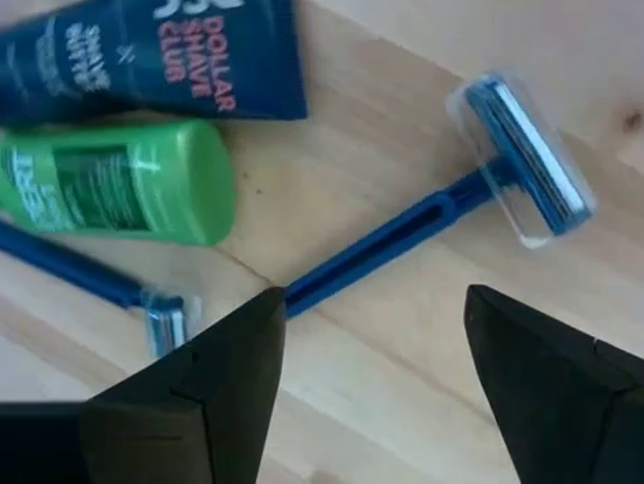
Compute the depth of the green tube near [130, 183] in camera coordinates. [mm] Leave out the unit.
Answer:
123
Compute the depth of the dark blue shave-butter tube near [185, 52] in camera coordinates. [mm] Leave out the unit.
Answer:
115
Compute the depth of the blue razor near [526, 176] in camera coordinates. [mm] Leave out the unit.
Answer:
107
Across and up/down, how far is the green tube near [130, 183] from where the TCP is pointing, in mm? Leave out the unit. Count right and down as positive.
Answer:
(-69, -26)
Which direction and how far sideways to align the fingertips with the dark blue shave-butter tube near [185, 52], in mm? Leave out the unit. Use signs: + is right.
Answer:
-52
left or right of the jaws: the blue razor near [526, 176]
Answer:
right
Seen from my wrist camera, is the dark blue shave-butter tube near [185, 52] above or below my line, and how far, in mm? Leave out the unit. Count down as positive.
Answer:
-60
